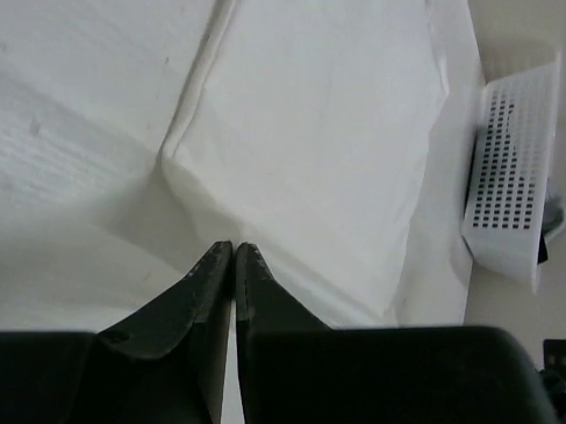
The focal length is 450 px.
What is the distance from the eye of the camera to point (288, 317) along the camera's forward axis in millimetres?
85

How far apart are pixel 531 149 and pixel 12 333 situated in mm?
759

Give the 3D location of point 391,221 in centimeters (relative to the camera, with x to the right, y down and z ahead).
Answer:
(10.5, 0.9, 45.4)

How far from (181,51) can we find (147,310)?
0.445 ft

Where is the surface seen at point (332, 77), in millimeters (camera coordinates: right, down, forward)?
(34, -92, 310)

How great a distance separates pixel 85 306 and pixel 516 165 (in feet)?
2.222

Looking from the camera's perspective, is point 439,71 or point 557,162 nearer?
point 439,71

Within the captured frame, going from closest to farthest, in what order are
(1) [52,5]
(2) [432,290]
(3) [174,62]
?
(1) [52,5] → (3) [174,62] → (2) [432,290]

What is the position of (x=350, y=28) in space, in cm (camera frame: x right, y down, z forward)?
(4.8, -13.2, 32.5)

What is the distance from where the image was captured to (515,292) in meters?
0.844

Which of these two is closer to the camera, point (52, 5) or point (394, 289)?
point (52, 5)

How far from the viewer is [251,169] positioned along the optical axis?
0.850 ft

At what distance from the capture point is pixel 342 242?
14.89 inches

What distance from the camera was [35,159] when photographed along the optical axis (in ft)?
0.460

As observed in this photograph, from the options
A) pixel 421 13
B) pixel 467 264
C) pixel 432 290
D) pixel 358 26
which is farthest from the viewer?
pixel 467 264

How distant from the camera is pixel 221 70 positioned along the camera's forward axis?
213 millimetres

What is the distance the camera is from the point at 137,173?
17.6 cm

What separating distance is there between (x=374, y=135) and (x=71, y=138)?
0.281 metres

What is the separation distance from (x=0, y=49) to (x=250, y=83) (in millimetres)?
127

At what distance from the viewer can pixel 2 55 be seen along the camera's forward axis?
12.8 cm

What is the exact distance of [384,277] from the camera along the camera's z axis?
0.455m

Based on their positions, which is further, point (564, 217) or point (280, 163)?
point (564, 217)

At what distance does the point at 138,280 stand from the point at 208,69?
100 mm
